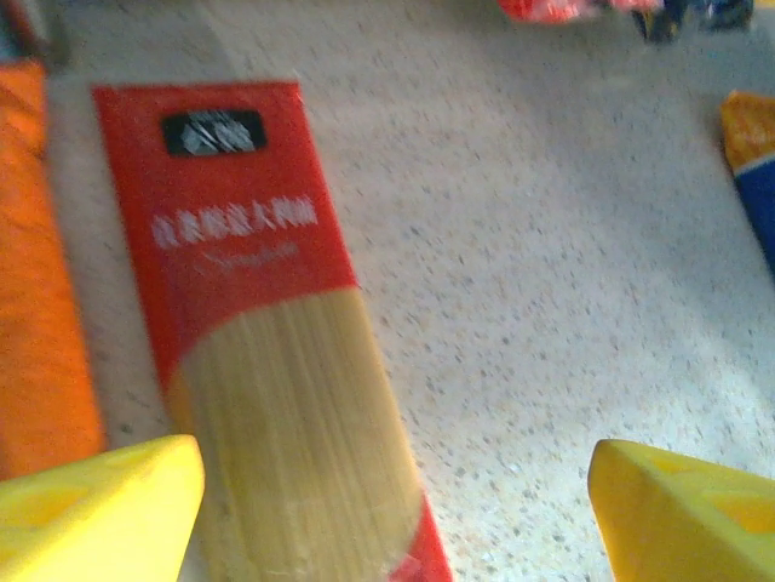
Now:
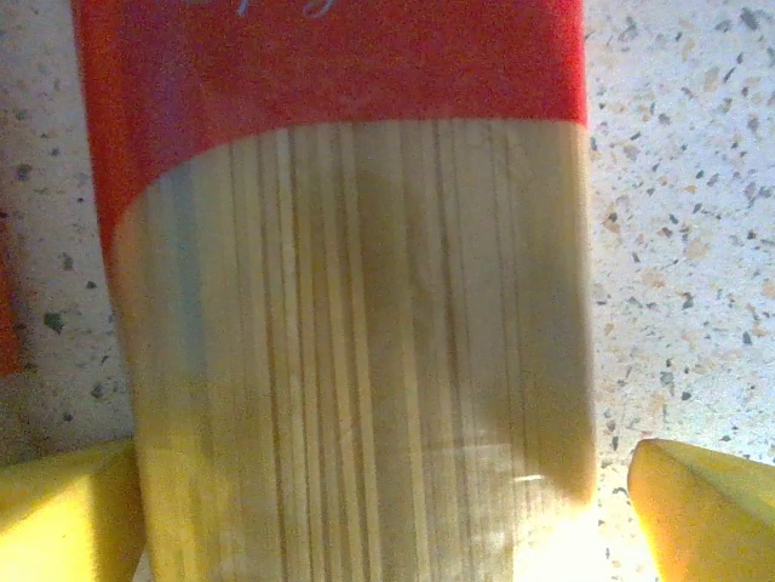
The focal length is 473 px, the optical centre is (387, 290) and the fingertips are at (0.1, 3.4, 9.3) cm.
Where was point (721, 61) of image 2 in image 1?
[409, 248]
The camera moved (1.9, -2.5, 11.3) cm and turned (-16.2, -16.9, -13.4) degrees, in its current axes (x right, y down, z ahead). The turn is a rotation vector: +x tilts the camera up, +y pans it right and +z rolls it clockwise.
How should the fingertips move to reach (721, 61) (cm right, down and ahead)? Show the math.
In image 1: (409, 248)
Lens distortion: small
Corrected for the turn = (409, 248) rotated by (16.2, 16.9, 13.4) degrees = (589, 124)
Parallax in x = 589 - 721 = -132 px
Pixels from centre = 589 - 387 = 202 px
Depth = (focal length * move right - pixels from centre * move ahead) / parallax = (473 * 1.9 - 202 * 11.3) / (-132) = (898.7 - 2282.6) / (-132) = -1383.9 / (-132) = 10.5 cm
Right of the camera = (x - centre x) * depth / focal length = (721 - 387) * 10.5 / 473 = 7.4 cm
Down from the camera = (y - centre y) * depth / focal length = (61 - 290) * 10.5 / 473 = -5.1 cm
From the fingertips = (right, down, depth) - fingertips = (7.4, -5.1, 10.5) - (0.1, 3.4, 9.3) = (7.3, -8.5, 1.2) cm
Would closing now pinch that exact spot? no
